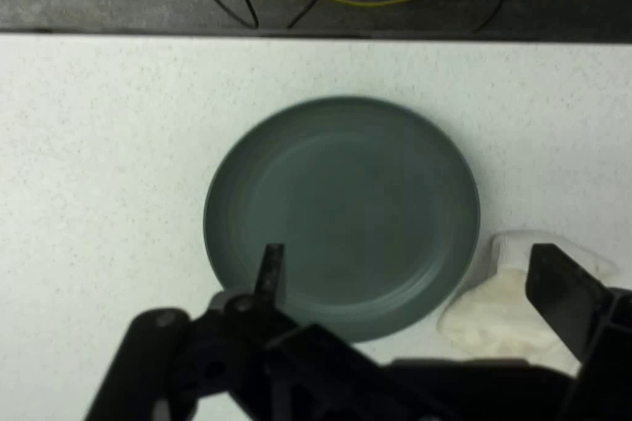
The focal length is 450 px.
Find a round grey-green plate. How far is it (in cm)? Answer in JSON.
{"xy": [343, 180], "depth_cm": 42.7}
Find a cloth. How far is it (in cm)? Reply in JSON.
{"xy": [494, 326], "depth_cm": 47.8}
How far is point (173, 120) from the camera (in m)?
0.409
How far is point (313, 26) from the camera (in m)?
1.185
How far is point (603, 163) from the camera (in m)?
0.426
